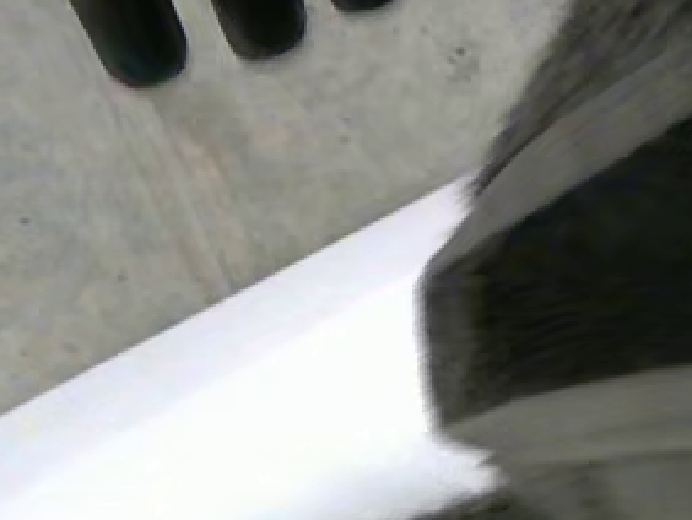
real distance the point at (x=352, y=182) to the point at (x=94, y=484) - 11 inches
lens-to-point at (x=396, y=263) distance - 20 inches
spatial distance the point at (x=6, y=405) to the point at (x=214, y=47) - 9 inches
